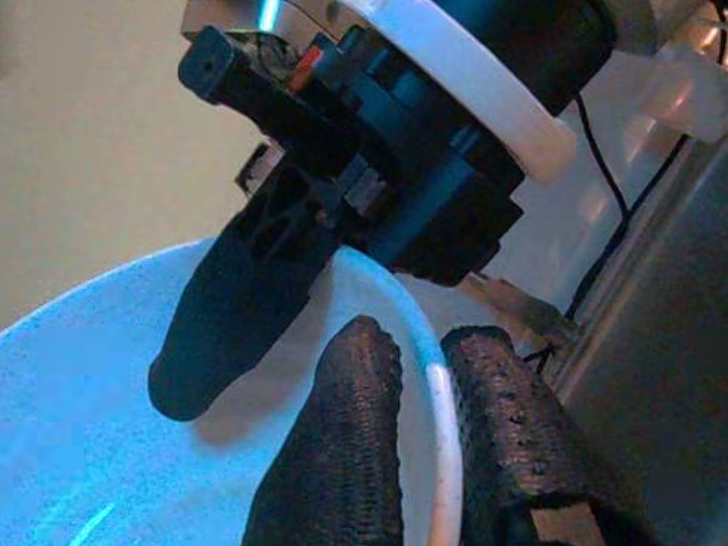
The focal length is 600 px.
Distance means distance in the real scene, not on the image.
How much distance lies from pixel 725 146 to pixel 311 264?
46.6 centimetres

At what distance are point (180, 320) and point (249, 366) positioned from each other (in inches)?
0.92

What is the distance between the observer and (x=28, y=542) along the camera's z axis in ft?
0.541

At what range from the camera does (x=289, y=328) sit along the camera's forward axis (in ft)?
0.507

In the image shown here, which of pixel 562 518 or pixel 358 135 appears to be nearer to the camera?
pixel 562 518

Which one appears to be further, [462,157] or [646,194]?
[646,194]

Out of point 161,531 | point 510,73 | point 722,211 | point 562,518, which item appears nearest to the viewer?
point 562,518

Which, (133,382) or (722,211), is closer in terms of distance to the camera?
(133,382)

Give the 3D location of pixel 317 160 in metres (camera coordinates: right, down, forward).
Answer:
(-0.010, -0.024, 0.129)

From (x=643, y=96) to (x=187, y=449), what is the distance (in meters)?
0.501

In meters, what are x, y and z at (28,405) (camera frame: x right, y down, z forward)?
(-0.098, 0.039, 0.172)

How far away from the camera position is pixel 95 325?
6.80 inches

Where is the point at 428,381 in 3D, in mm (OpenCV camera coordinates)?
(9, 16, 85)

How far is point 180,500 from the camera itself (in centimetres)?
16.9

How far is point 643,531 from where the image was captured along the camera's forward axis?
0.059m

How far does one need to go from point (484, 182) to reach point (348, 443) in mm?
76

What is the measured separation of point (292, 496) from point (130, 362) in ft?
0.423

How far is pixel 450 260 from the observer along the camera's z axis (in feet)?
0.459

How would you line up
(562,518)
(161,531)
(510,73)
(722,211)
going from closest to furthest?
(562,518), (510,73), (161,531), (722,211)

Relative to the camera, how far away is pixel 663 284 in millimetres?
493

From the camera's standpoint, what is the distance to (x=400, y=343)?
0.106 metres

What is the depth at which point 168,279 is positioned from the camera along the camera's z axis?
0.549ft

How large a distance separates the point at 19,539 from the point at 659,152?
23.54 inches
